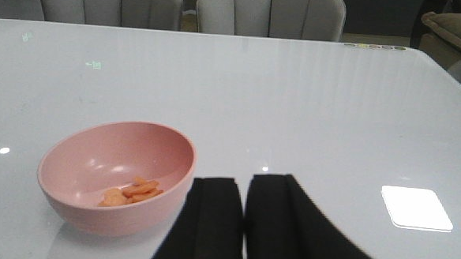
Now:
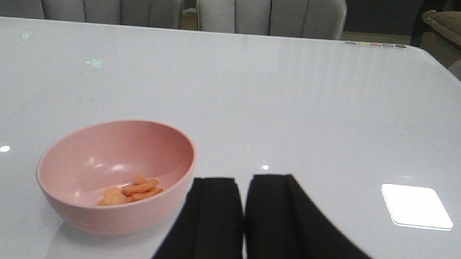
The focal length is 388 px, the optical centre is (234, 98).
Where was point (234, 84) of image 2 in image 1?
[234, 85]
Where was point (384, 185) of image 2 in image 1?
[383, 187]
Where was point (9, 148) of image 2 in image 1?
[9, 149]
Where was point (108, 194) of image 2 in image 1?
[108, 195]
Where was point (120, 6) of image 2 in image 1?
[120, 8]
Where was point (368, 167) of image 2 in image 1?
[367, 169]
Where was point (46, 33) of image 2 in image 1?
[46, 35]
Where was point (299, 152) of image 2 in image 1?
[299, 153]
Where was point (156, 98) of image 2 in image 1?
[156, 99]
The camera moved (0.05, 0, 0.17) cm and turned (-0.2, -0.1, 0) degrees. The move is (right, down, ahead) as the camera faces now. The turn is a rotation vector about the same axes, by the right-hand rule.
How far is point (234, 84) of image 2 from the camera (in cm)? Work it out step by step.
Same point in image 1: (234, 85)
Lens distortion: small
Without the rotation = (234, 85) rotated by (0.2, 0.1, 0) degrees = (235, 84)
Shift in x = 235 - 234 = 1 px, too small to triangulate
Depth by eye ≈ 64.5 cm
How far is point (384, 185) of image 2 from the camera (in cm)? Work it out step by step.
Same point in image 1: (383, 187)
Lens distortion: small
Without the rotation = (383, 187) rotated by (0.2, 0.1, 0) degrees = (384, 186)
Shift in y = 186 - 185 = 1 px, too small to triangulate
Depth by eye ≈ 42.1 cm
